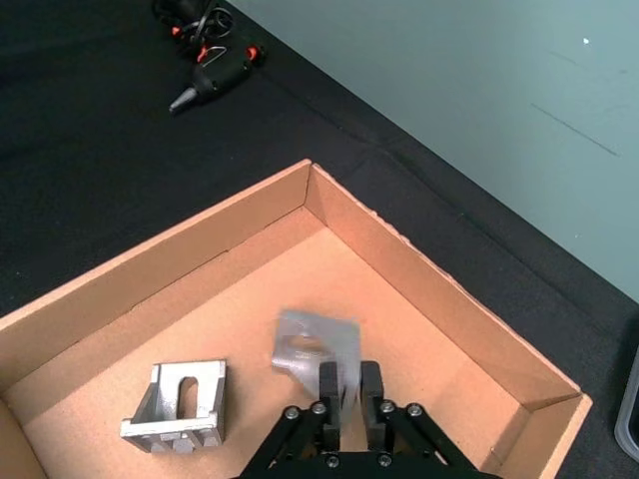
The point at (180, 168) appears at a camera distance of 285 mm.
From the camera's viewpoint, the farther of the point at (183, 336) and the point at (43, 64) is the point at (43, 64).
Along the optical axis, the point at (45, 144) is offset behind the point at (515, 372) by 66 mm.
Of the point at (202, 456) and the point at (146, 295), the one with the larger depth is the point at (146, 295).
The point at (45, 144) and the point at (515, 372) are 338 mm apart.
